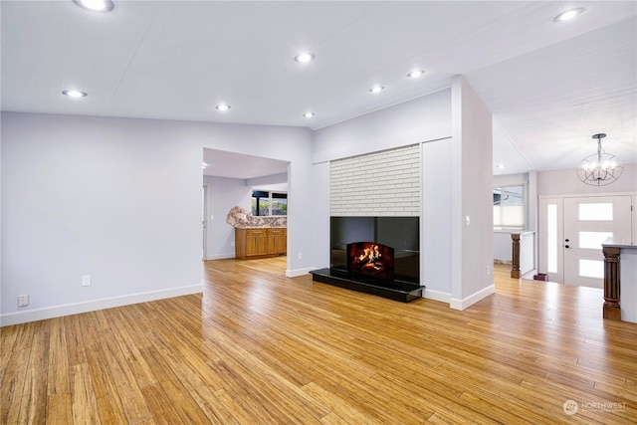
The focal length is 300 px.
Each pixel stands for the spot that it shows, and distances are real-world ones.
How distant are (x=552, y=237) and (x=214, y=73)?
27.3 ft

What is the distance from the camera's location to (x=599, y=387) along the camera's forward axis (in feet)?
6.66

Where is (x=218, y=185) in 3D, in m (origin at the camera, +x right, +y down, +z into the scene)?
(-2.79, -0.75, 8.35)

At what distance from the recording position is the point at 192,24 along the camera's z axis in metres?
2.15

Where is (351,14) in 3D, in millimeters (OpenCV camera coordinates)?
(249, -1481, 2236)

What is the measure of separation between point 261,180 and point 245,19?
6392mm

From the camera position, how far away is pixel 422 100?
4180 mm

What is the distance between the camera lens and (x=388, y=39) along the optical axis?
2.64m

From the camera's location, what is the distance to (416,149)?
169 inches

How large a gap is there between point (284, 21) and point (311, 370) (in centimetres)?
264

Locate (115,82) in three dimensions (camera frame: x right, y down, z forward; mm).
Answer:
(-1937, -1247, 2861)

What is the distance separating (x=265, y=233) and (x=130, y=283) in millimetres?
4504

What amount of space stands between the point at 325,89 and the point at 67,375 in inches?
146

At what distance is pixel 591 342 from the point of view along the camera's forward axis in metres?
2.74

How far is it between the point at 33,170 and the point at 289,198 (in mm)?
3504

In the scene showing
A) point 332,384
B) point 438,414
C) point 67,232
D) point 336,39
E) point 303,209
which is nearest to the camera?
point 438,414

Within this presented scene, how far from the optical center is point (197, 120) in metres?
4.50

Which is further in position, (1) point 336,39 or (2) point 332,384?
(1) point 336,39

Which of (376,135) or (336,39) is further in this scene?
(376,135)

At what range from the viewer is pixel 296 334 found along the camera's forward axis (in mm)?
2951

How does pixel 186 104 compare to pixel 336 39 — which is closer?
pixel 336 39

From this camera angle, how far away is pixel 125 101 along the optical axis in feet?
11.0

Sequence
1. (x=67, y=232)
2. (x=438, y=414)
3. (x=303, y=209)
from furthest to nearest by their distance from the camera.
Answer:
(x=303, y=209) → (x=67, y=232) → (x=438, y=414)
